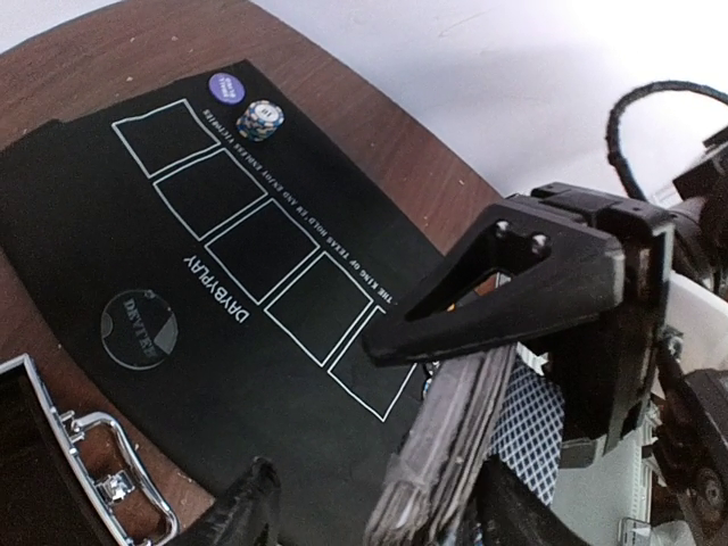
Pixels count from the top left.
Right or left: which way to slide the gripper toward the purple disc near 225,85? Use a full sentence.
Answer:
To reach the purple disc near 225,85, the hand has to go left.
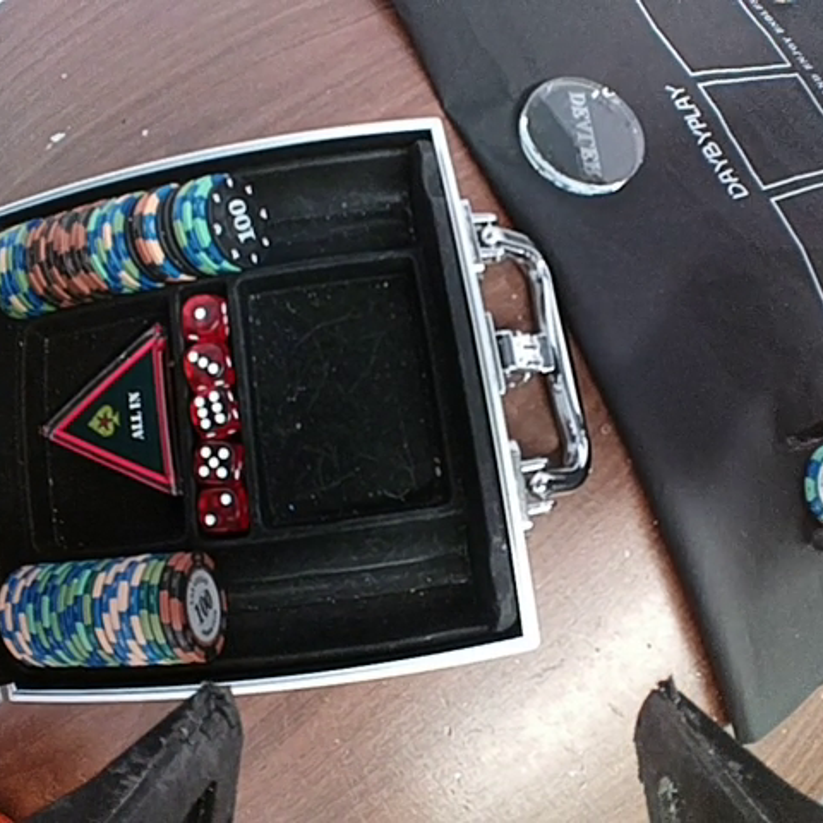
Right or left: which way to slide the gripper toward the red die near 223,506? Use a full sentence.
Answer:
To reach the red die near 223,506, the hand has to go left.
